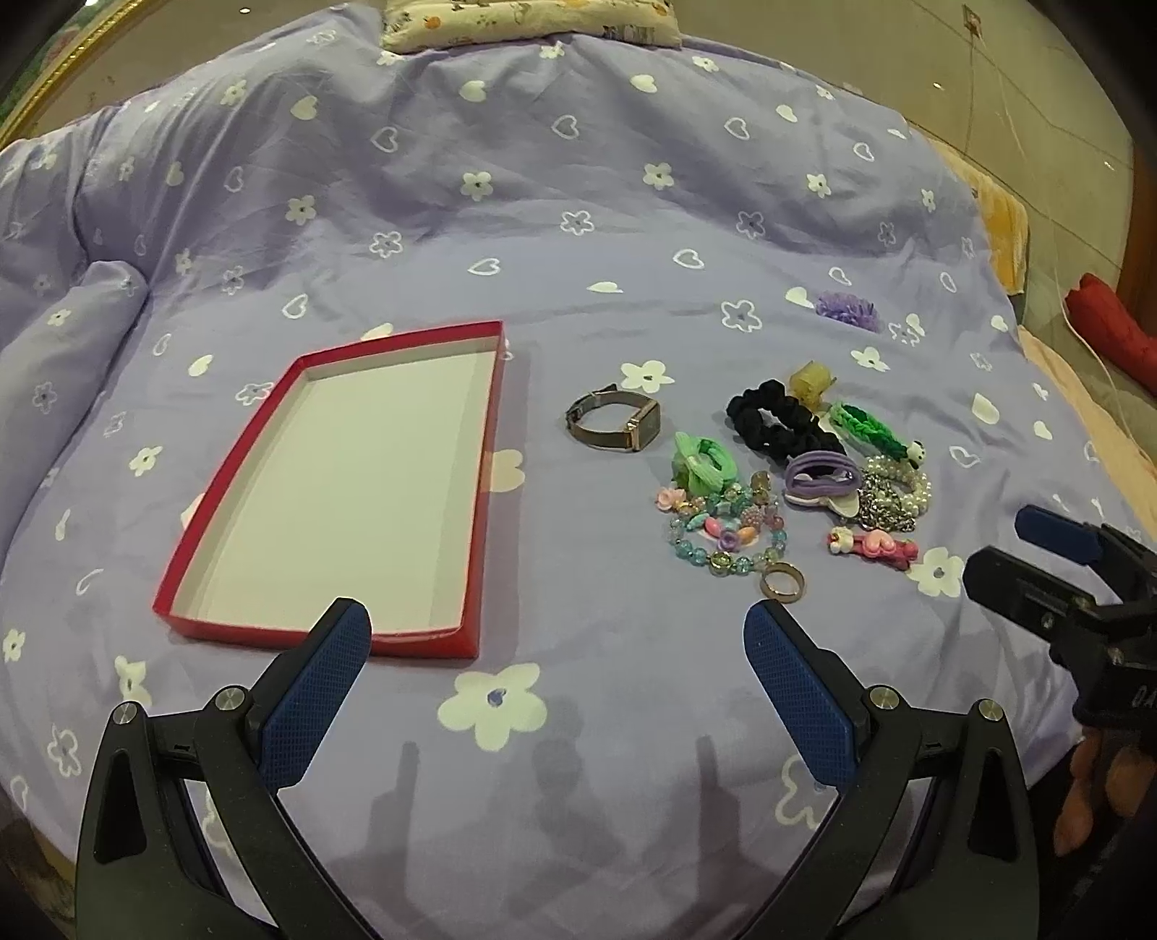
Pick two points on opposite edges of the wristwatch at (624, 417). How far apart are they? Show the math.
True span ≈ 6.3 cm
Edges: (566, 411), (659, 422)
Span in pixels = √((659 − 566)² + (422 − 411)²) = 94 px
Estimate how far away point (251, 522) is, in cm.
25.2
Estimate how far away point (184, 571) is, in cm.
21.0
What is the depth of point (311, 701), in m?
0.07
